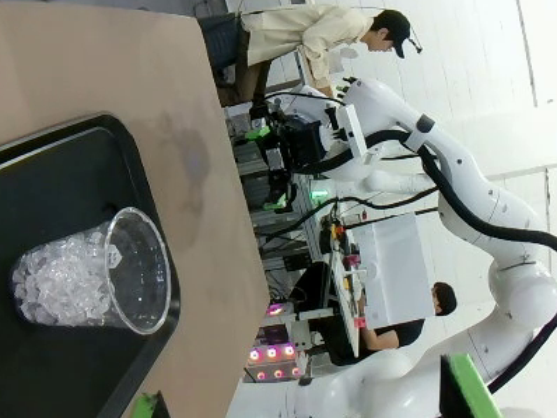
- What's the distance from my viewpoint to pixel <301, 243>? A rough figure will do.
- 279 centimeters
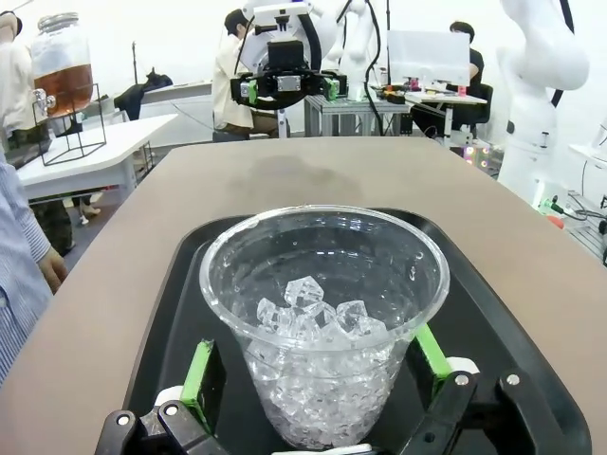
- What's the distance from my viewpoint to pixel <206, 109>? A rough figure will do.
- 342 centimeters
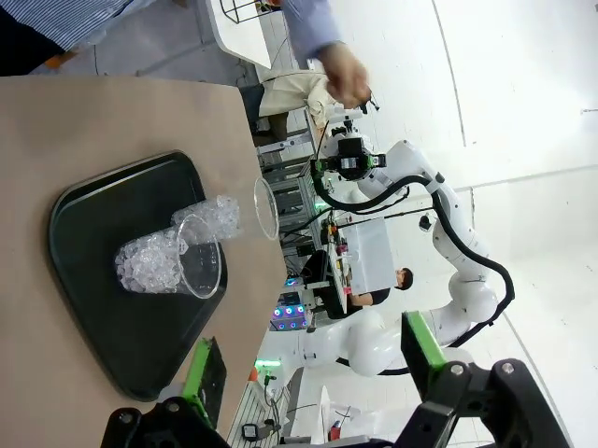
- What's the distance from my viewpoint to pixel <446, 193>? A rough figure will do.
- 76 centimeters
